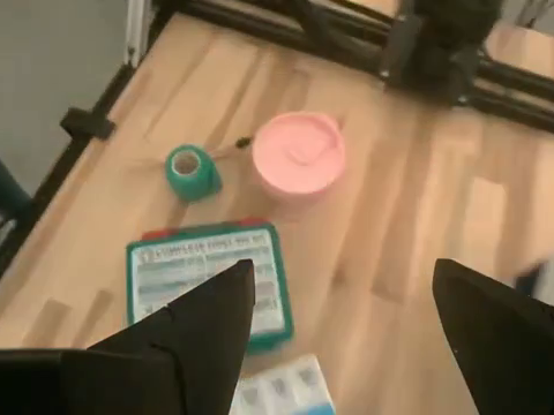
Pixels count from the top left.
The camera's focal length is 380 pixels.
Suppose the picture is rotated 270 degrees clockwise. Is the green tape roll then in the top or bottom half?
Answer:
bottom
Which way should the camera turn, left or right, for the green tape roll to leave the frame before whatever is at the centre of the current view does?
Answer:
right
